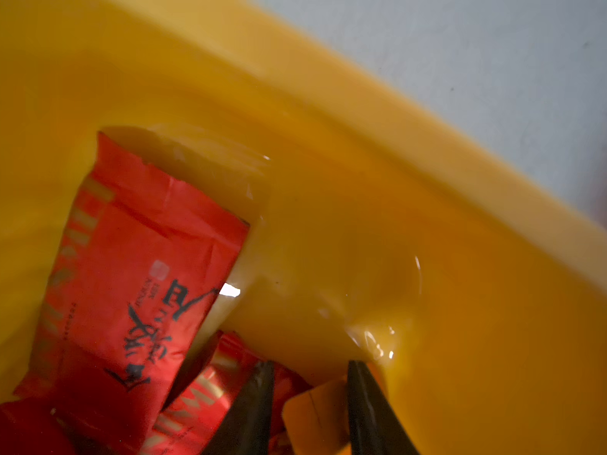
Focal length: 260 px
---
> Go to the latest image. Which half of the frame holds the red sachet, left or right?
left
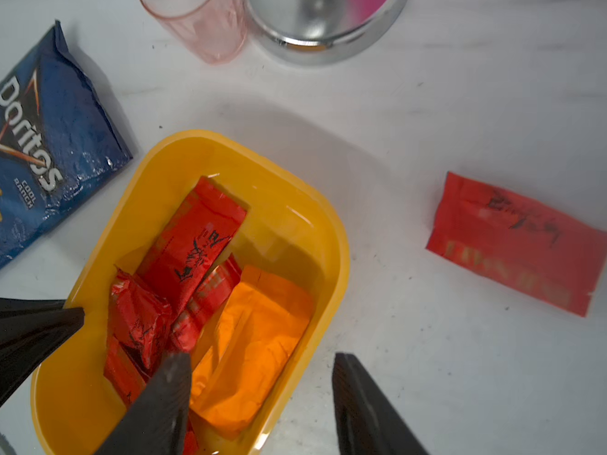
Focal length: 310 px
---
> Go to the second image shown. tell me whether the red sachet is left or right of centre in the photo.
right
